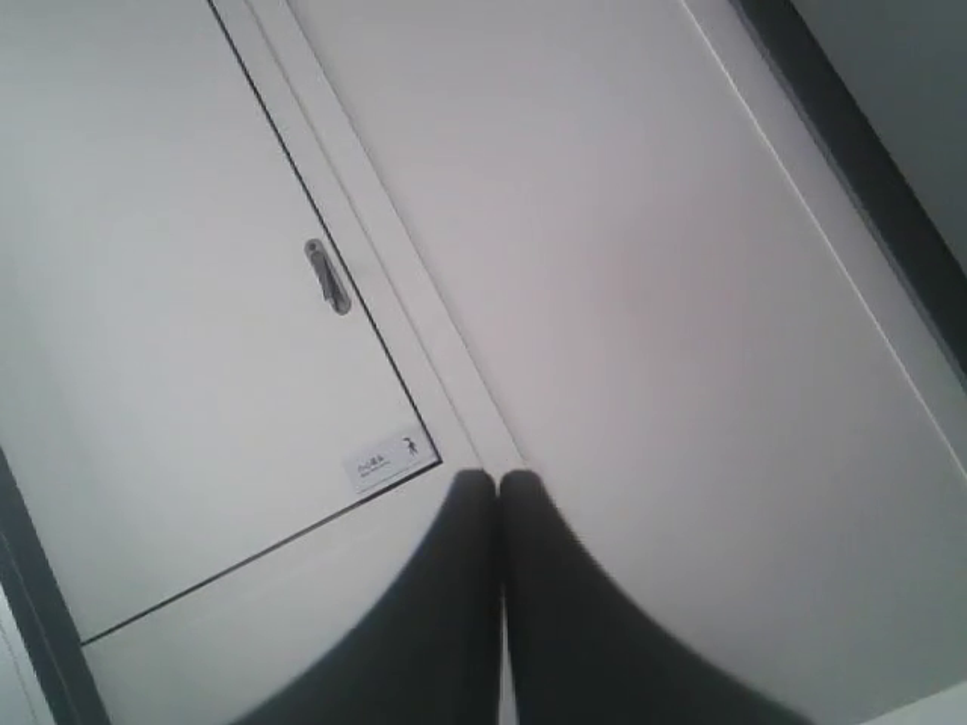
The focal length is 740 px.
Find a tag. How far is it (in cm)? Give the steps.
Pixel: (398, 456)
Edge pixels: (351, 480), (428, 441)
Size in the image = √((428 − 351)² + (480 − 441)²) = 86 px
Actual size ≈ 10.0 cm
Distance from the camera = focal length × actual size / size in the image = 740 × 10.0 / 86 = 86.0 cm
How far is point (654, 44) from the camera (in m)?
0.925
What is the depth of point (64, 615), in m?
0.874
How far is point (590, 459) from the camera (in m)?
0.857
